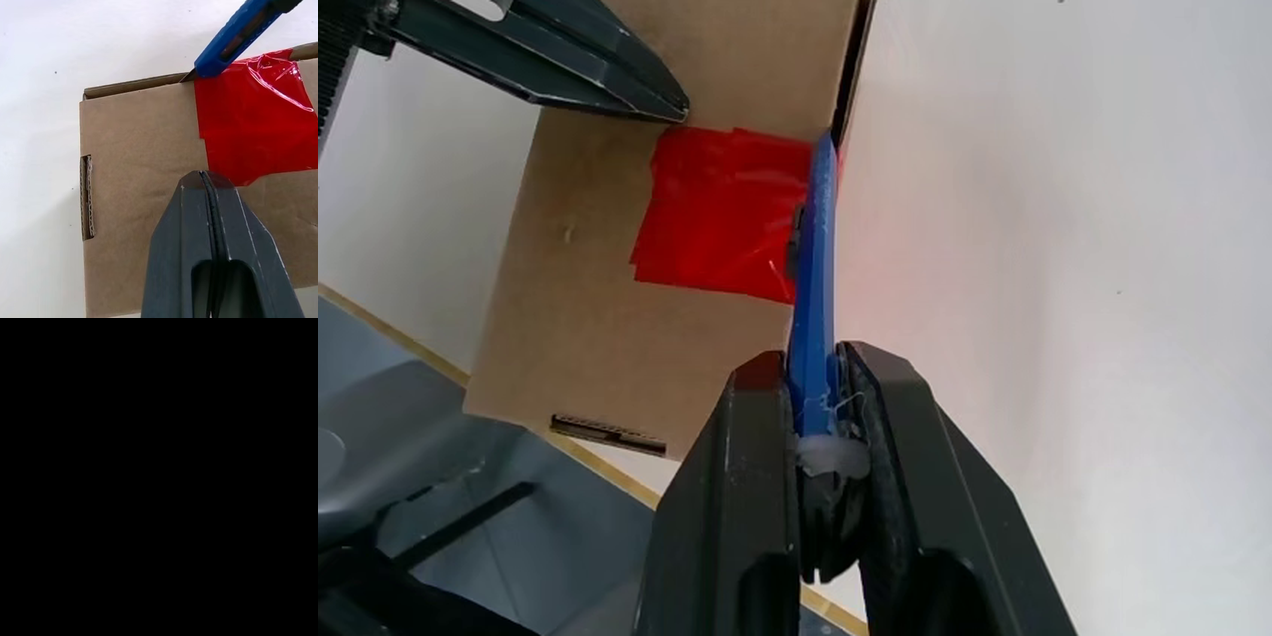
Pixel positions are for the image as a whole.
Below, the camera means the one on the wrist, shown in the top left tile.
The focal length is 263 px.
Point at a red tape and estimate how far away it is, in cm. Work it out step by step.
Position in the image: (260, 115)
Endpoints: (200, 137), (312, 105)
Apparent size = sqrt((312 - 200)^2 + (137 - 105)^2) = 116 px
Real size: about 5.0 cm
Depth = focal length * real size / apparent size = 263 * 5.0 / 116 = 11.3 cm
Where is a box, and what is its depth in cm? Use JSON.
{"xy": [137, 146], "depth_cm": 11.1}
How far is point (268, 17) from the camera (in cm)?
9.9
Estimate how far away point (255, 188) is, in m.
0.10
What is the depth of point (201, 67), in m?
0.12
